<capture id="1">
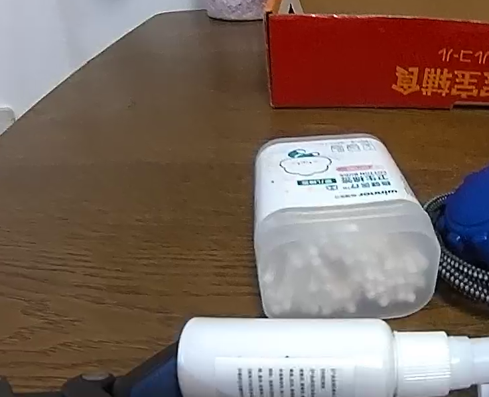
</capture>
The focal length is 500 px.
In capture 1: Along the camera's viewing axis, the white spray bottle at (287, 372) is 11.9 cm out.
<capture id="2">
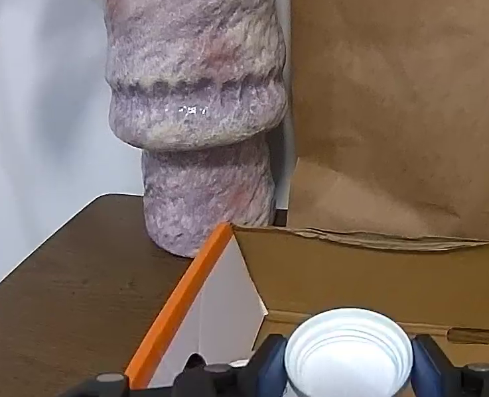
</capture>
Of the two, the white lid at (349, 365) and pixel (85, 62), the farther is pixel (85, 62).
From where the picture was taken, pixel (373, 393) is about 12.7 cm away.
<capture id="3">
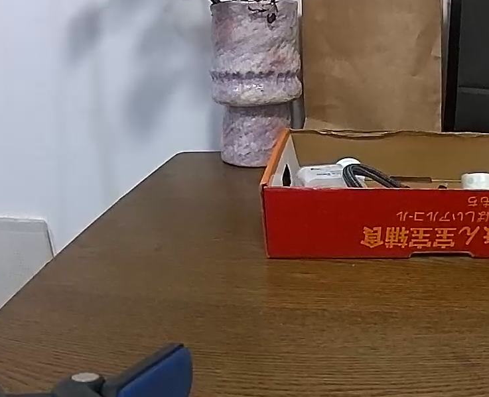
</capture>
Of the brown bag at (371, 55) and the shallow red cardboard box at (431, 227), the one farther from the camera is the brown bag.
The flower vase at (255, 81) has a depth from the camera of 67.1 cm.
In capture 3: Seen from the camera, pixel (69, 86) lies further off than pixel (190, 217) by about 32.3 cm.
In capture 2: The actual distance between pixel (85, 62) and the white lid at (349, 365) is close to 44.4 cm.
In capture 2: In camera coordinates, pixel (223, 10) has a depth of 29.3 cm.
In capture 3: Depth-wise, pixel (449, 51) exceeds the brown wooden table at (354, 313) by 28.7 cm.
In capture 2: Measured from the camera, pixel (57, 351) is 30.1 cm away.
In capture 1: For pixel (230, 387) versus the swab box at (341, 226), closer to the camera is pixel (230, 387).
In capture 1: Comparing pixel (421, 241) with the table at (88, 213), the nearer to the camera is pixel (421, 241).
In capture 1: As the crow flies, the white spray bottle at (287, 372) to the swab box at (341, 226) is 6.4 cm.
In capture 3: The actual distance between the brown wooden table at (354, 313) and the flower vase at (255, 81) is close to 40.2 cm.
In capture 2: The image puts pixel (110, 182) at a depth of 53.9 cm.
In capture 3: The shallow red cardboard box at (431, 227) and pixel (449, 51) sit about 35.9 cm from each other.
